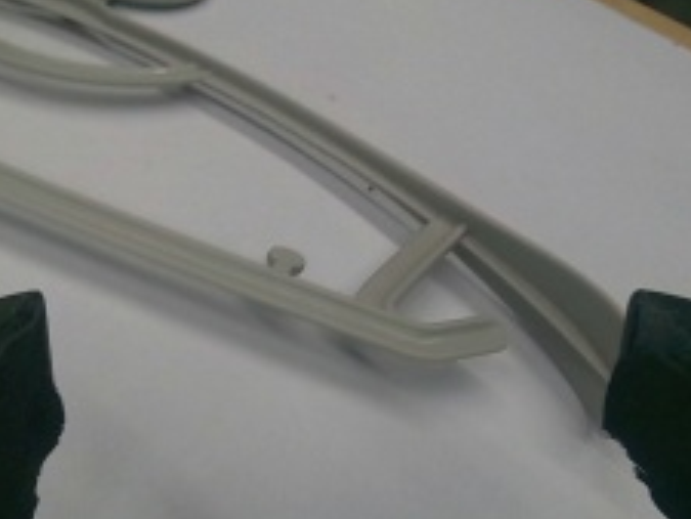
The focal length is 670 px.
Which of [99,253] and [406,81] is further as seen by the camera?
[406,81]

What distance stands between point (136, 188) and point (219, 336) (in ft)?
0.190

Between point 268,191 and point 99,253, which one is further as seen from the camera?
point 268,191

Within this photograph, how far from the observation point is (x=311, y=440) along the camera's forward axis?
15.7 cm

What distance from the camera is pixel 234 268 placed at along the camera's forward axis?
180 mm

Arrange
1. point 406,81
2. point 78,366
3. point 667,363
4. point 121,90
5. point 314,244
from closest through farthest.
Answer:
point 667,363
point 78,366
point 314,244
point 121,90
point 406,81

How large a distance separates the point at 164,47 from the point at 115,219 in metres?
0.095

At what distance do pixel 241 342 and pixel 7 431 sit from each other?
0.097m

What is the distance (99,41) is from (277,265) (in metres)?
0.123

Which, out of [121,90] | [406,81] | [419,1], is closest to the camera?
[121,90]

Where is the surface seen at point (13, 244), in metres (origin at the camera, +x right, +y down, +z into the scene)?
(-0.088, -0.004, 0.168)

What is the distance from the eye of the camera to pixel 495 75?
0.314 m

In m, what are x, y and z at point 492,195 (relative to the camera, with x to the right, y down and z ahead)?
(0.052, -0.023, 0.248)

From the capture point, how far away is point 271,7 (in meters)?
0.298

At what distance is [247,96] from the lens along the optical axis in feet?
0.797

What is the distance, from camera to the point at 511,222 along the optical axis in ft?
0.788

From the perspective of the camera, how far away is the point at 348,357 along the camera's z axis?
0.178 meters

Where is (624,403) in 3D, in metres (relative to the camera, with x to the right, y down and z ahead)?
(0.037, 0.020, 0.094)

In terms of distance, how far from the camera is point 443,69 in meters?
0.303

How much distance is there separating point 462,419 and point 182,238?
0.292ft

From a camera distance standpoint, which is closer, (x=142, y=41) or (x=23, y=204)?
(x=23, y=204)

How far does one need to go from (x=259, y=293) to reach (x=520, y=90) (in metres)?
0.187

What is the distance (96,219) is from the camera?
178 mm
